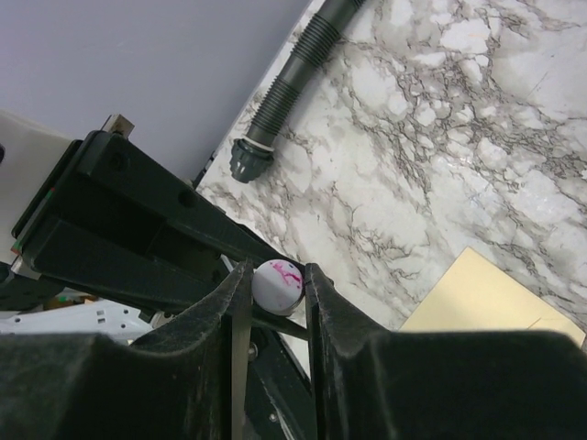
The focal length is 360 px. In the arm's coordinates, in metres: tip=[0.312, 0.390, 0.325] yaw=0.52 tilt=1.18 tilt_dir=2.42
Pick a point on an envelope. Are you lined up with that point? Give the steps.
Envelope: at (475, 297)
Where the gripper would land if it went straight down: (469, 281)
Offset right in the image ≈ 0.004 m
Offset up in the image ≈ -0.017 m
Image right, in the arm's axes = (cos(yaw), sin(yaw)) = (cos(0.52), sin(0.52)) = (0.868, 0.497)
Image up, in the arm's axes = (-sin(yaw), cos(yaw)) = (-0.497, 0.868)
Move = offset right × image right + offset up × image up = 0.004 × (0.868, 0.497) + (-0.017) × (-0.497, 0.868) = (0.012, -0.013) m
New position = tip + move = (0.312, 0.390) + (0.012, -0.013) = (0.324, 0.377) m
Distance to move = √(0.012² + (-0.013)²) = 0.018 m
Lined up (within 0.02 m)? 0.018 < 0.02, so yes
